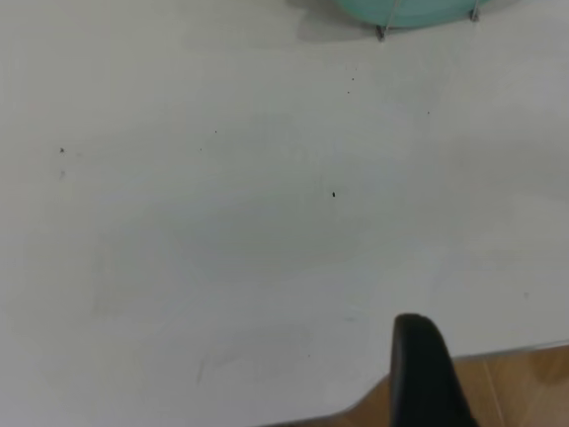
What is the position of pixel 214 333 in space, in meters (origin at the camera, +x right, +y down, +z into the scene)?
(-0.049, 0.085, 0.426)

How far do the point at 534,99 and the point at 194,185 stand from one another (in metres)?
0.284

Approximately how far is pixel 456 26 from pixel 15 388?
1.468ft

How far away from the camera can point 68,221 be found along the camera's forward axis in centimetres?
46.0

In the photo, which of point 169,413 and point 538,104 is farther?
point 538,104

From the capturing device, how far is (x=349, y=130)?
48.7 cm

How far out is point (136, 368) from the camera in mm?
418

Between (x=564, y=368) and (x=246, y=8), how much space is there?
1.061 meters

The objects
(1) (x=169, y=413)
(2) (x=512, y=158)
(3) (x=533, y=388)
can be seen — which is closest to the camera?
(1) (x=169, y=413)

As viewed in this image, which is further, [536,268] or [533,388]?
[533,388]

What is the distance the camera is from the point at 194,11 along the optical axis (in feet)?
1.758

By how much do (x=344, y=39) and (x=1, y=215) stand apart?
31.1cm

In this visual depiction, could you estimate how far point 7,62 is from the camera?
0.517m

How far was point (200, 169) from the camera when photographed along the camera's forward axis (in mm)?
476

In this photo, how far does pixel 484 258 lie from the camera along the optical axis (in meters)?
0.444

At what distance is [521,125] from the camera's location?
1.597 feet

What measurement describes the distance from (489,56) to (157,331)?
34.9 cm

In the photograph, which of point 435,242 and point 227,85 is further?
point 227,85

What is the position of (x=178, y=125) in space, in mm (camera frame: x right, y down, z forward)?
(-86, -72, 492)

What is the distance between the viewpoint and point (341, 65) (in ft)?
1.679

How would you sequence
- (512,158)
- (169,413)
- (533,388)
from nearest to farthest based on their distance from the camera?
(169,413) → (512,158) → (533,388)

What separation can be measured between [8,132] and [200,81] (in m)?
0.158

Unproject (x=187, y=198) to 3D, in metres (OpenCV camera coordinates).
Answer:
(-0.075, -0.012, 0.467)
